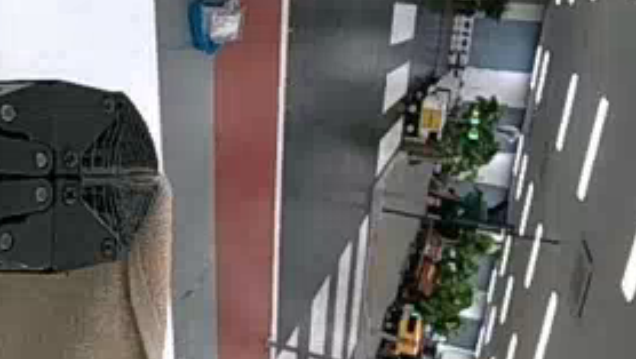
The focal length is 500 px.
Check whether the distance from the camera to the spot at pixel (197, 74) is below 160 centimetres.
no

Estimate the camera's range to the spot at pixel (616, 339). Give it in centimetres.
419.7 centimetres

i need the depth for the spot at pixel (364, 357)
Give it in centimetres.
854.3 centimetres

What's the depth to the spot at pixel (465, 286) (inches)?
460.7 inches

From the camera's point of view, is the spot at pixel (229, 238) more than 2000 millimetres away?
yes

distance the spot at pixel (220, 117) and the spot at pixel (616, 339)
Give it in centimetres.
384.9 centimetres

